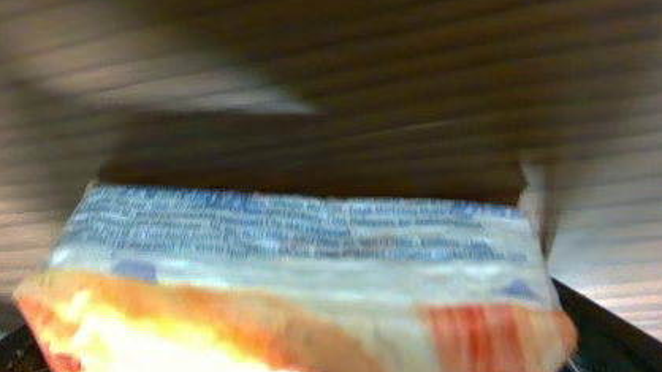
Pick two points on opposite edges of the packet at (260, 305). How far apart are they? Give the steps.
Actual span ≈ 7.4 cm
Endpoints: (19, 305), (558, 305)
Span in pixels = 558 − 19 = 539 px
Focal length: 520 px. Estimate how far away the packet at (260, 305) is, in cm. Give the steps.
Distance = focal length × actual span ÷ span in pixels = 520 × 7.4 ÷ 539 = 7.1 cm
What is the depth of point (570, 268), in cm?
9.1
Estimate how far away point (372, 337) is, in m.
0.07
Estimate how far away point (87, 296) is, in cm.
6.9
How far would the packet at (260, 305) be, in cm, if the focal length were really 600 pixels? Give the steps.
Distance = focal length × actual span ÷ span in pixels = 600 × 7.4 ÷ 539 = 8.2 cm
